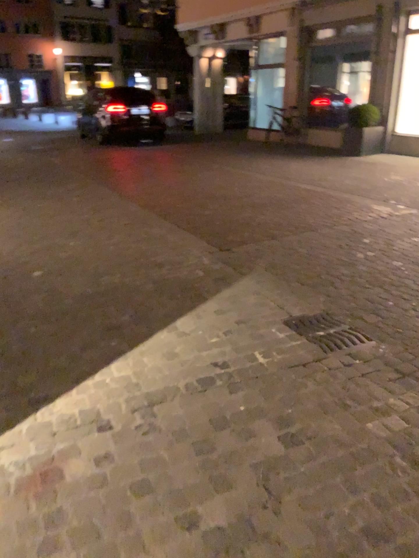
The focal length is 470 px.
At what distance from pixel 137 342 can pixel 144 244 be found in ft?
6.52

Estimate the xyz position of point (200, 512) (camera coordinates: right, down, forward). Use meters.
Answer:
(-0.03, 0.82, 1.60)

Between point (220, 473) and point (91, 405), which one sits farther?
point (91, 405)

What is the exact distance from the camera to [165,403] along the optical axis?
2186mm

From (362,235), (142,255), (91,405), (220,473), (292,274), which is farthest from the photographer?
(362,235)

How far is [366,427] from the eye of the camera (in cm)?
202

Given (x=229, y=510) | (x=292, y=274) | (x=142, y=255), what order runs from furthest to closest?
(x=142, y=255)
(x=292, y=274)
(x=229, y=510)

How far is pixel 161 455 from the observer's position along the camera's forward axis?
73.0 inches

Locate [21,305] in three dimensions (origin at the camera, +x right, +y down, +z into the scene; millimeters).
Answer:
(-1304, 226, 3264)

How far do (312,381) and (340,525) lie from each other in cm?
87

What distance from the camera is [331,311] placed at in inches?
124

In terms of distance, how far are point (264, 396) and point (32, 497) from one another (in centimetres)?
108

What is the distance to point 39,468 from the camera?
70.5 inches

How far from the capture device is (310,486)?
5.59ft

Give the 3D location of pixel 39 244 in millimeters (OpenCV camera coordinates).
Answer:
(-1678, -285, 4633)

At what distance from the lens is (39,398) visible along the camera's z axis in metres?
2.21

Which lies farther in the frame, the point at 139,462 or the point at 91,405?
the point at 91,405

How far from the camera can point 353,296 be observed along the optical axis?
3.34 meters

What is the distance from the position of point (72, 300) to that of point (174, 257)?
1180 millimetres

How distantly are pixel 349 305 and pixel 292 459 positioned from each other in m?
1.61

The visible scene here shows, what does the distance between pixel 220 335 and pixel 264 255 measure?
1.55 metres

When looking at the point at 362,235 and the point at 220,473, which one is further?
the point at 362,235

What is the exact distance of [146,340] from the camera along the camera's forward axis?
2.78m
